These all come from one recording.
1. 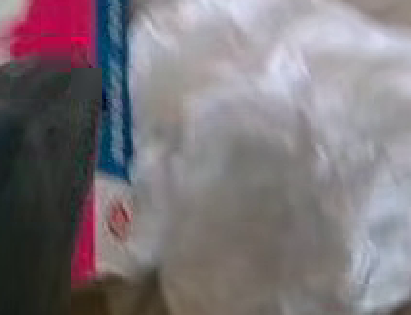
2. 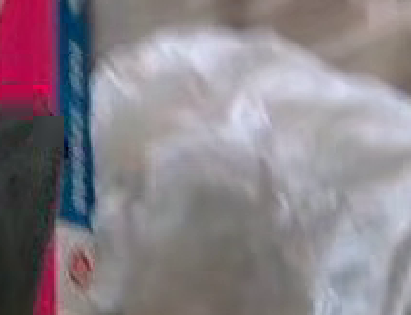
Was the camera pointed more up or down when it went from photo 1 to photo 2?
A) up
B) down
A)
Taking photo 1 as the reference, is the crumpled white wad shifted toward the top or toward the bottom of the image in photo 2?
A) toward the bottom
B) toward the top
A)
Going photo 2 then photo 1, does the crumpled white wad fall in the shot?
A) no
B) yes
A)
